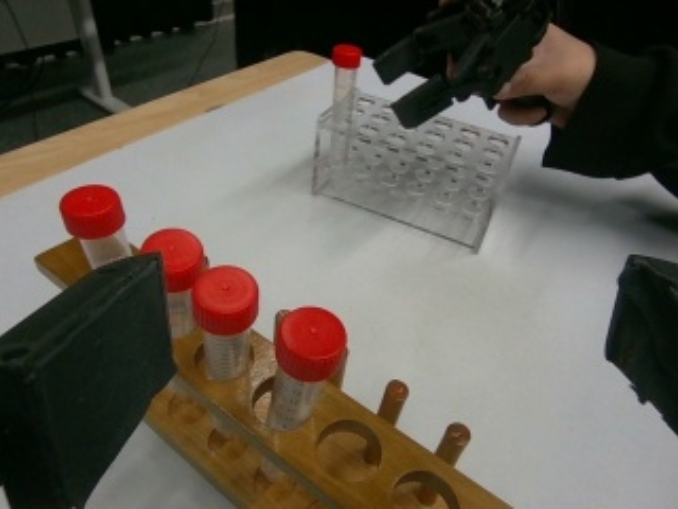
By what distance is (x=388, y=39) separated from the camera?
1223 mm

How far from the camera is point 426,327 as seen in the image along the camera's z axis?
12.38 inches

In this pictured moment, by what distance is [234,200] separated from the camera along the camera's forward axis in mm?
400

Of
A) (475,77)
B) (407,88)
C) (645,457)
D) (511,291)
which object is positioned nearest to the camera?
(645,457)

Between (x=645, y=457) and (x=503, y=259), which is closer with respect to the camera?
(x=645, y=457)

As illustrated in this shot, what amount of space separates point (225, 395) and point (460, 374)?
170mm

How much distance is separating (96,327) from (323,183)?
1.149 feet

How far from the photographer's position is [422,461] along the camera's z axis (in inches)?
6.21

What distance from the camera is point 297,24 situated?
147.4 cm

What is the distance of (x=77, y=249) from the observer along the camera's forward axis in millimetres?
217

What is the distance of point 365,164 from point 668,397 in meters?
0.321

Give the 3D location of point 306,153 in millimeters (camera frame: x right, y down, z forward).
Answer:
(-33, -102, 468)

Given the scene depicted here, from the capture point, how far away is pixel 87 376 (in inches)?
2.53

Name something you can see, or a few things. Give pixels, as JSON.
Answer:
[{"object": "wooden rack", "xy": [342, 467]}]

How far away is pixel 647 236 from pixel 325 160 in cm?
30.2

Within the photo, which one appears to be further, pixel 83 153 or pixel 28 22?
pixel 28 22

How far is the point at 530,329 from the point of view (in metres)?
0.321

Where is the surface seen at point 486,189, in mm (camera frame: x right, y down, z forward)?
(110, -48, 342)
